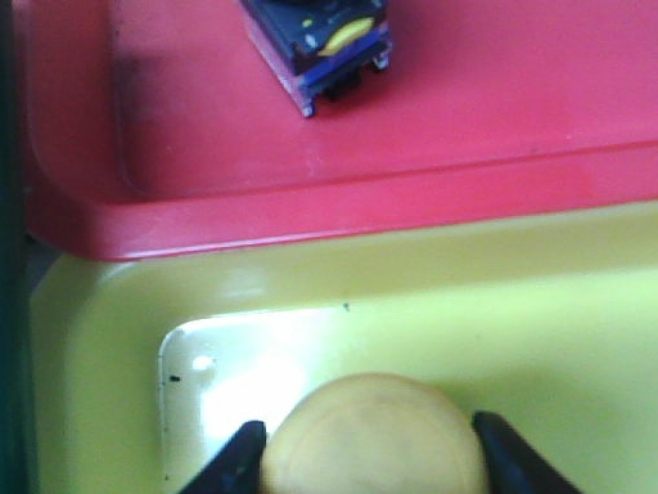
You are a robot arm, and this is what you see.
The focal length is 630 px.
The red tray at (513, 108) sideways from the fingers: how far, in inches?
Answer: About 1.6 in to the right, I think.
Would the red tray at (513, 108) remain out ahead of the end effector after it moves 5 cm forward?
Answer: Yep.
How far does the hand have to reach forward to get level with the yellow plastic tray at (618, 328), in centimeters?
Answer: 7.0 cm or so.
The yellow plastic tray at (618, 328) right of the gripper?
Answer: Yep.
